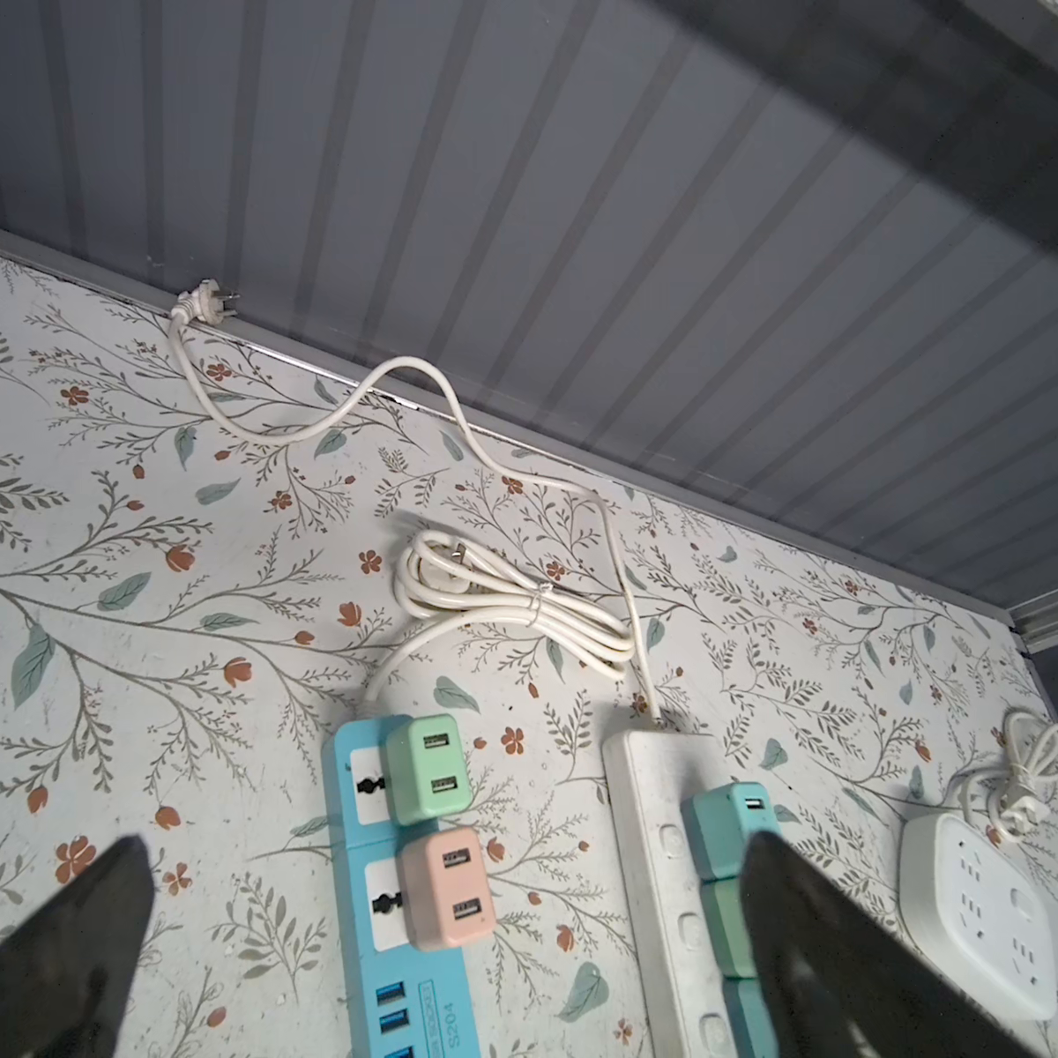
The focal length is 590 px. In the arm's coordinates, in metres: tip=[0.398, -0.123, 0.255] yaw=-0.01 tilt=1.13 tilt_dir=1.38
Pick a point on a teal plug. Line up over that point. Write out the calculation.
Teal plug: at (429, 791)
Going straight down, the gripper lands at: (256, 955)
Gap right in the picture ~ 0.057 m
Gap up in the picture ~ 0.055 m
Picture right, in the arm's axes = (cos(yaw), sin(yaw)) = (cos(-0.01), sin(-0.01)) = (1.000, -0.010)
Picture up, in the arm's axes = (-sin(yaw), cos(yaw)) = (0.010, 1.000)
Move = gap right * picture right + gap up * picture up = 0.057 * (1.000, -0.010) + 0.055 * (0.010, 1.000) = (0.058, 0.054) m
Goal = tip + move = (0.398, -0.123) + (0.058, 0.054) = (0.456, -0.069) m
Length of the move = sqrt(0.058**2 + 0.054**2) = 0.079 m
Lined up before the move (within 0.02 m)? 0.079 >= 0.02, so no
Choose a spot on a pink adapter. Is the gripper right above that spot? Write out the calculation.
Pink adapter: at (441, 861)
Going straight down, the gripper lands at: (256, 955)
Gap right in the picture ~ 0.064 m
Gap up in the picture ~ 0.029 m
Picture right, in the arm's axes = (cos(yaw), sin(yaw)) = (cos(-0.01), sin(-0.01)) = (1.000, -0.010)
Picture up, in the arm's axes = (-sin(yaw), cos(yaw)) = (0.010, 1.000)
Move = gap right * picture right + gap up * picture up = 0.064 * (1.000, -0.010) + 0.029 * (0.010, 1.000) = (0.064, 0.028) m
Goal = tip + move = (0.398, -0.123) + (0.064, 0.028) = (0.462, -0.095) m
Length of the move = sqrt(0.064**2 + 0.028**2) = 0.070 m
Lined up (within 0.02 m)? 0.070 >= 0.02, so no
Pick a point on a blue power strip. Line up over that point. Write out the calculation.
Blue power strip: at (412, 1011)
Going straight down, the gripper lands at: (256, 955)
Gap right in the picture ~ 0.067 m
Gap up in the picture ~ -0.020 m
Picture right, in the arm's axes = (cos(yaw), sin(yaw)) = (cos(-0.01), sin(-0.01)) = (1.000, -0.010)
Picture up, in the arm's axes = (-sin(yaw), cos(yaw)) = (0.010, 1.000)
Move = gap right * picture right + gap up * picture up = 0.067 * (1.000, -0.010) + (-0.020) * (0.010, 1.000) = (0.067, -0.021) m
Goal = tip + move = (0.398, -0.123) + (0.067, -0.021) = (0.465, -0.144) m
Length of the move = sqrt(0.067**2 + (-0.021)**2) = 0.070 m
Lined up before the move (within 0.02 m)? 0.070 >= 0.02, so no
